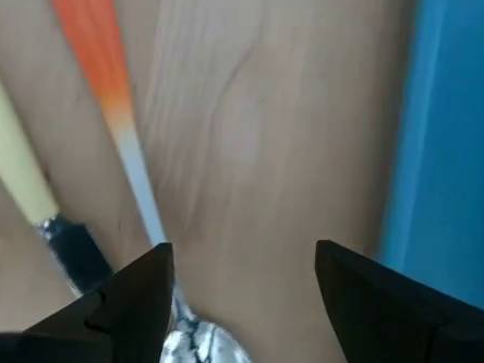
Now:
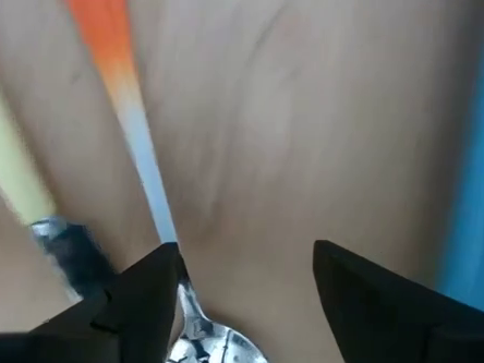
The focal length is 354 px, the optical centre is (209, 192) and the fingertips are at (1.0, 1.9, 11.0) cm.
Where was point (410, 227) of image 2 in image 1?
[355, 229]
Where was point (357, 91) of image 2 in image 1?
[310, 119]
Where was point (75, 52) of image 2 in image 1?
[77, 81]
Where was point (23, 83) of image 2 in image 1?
[30, 101]
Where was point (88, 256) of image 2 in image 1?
[88, 252]
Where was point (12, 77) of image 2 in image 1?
[22, 98]
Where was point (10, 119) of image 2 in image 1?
[22, 135]
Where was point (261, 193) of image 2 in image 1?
[235, 201]
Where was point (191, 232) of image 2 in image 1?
[177, 235]
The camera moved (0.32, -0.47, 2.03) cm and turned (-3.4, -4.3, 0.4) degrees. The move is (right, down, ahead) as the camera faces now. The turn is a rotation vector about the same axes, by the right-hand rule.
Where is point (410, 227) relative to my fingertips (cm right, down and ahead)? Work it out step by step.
In image 1: (355, 229)
Lens distortion: small
With the camera's turn undone = (355, 229) rotated by (3.4, 4.3, -0.4) degrees = (387, 208)
Disparity in x = 387 - 410 = -23 px
Pixels from centre = 387 - 209 = 178 px
Depth = (focal length * move right - pixels from centre * move ahead) / disparity = (354 * 0.32 - 178 * 2.03) / (-23) = (113.28 - 361.34) / (-23) = -248.06 / (-23) = 10.8 cm
Right of the camera = (x - centre x) * depth / focal length = (410 - 209) * 10.8 / 354 = 6.1 cm
Down from the camera = (y - centre y) * depth / focal length = (227 - 192) * 10.8 / 354 = 1.1 cm
Offset = (right, down, depth) - fingertips = (6.1, 1.1, 10.8) - (1.0, 1.9, 11.0) = (5.1, -0.8, -0.2) cm
Would closing now pinch that exact spot? no
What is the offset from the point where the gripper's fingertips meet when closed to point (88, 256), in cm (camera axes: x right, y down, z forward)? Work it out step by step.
In image 1: (88, 252)
Lens distortion: small
With the camera's turn undone = (88, 252) rotated by (3.4, 4.3, -0.4) degrees = (118, 230)
Disparity in x = 118 - 88 = 30 px
Pixels from centre = 118 - 209 = -91 px
Depth = (focal length * move right - pixels from centre * move ahead) / disparity = (354 * 0.32 - (-91) * 2.03) / 30 = (113.28 - (-184.73)) / 30 = 298.01 / 30 = 9.9 cm
Right of the camera = (x - centre x) * depth / focal length = (88 - 209) * 9.9 / 354 = -3.4 cm
Down from the camera = (y - centre y) * depth / focal length = (256 - 192) * 9.9 / 354 = 1.8 cm
Offset = (right, down, depth) - fingertips = (-3.4, 1.8, 9.9) - (1.0, 1.9, 11.0) = (-4.4, -0.1, -1.1) cm
Would closing now pinch that exact spot? maybe
